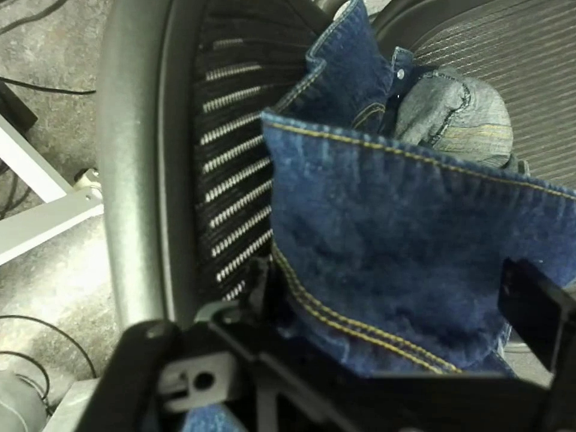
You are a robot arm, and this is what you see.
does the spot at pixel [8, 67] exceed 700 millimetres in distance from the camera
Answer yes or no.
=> yes
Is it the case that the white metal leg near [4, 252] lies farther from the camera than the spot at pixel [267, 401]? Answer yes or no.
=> yes
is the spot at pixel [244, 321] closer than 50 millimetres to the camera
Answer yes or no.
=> no
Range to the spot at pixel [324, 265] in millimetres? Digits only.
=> 141
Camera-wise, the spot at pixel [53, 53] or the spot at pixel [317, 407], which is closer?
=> spot at pixel [317, 407]
